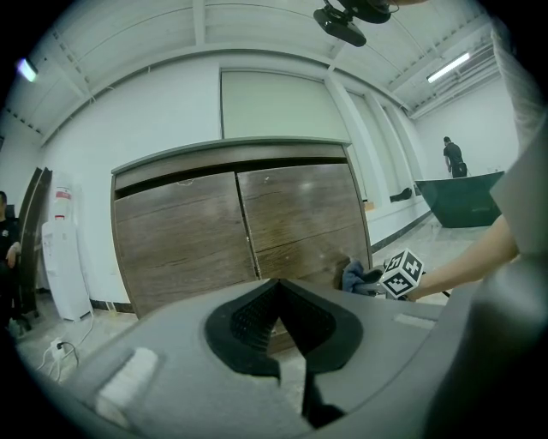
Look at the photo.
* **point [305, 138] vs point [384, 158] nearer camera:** Point [305, 138]
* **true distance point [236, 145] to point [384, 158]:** 231 cm
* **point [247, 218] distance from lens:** 30 cm
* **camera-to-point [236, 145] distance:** 31 cm
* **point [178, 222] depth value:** 26 cm
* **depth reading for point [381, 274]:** 29 cm
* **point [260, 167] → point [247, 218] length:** 14 cm
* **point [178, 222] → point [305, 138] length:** 41 cm
